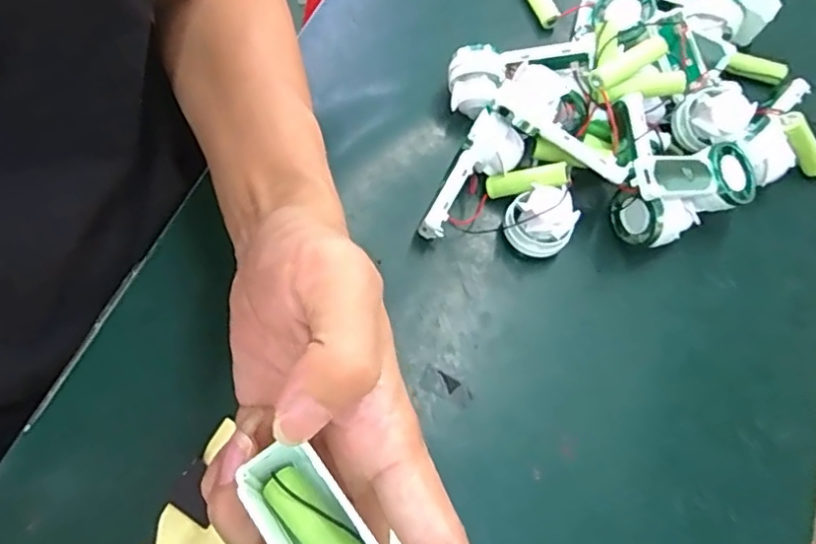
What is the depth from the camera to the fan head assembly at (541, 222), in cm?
37.1
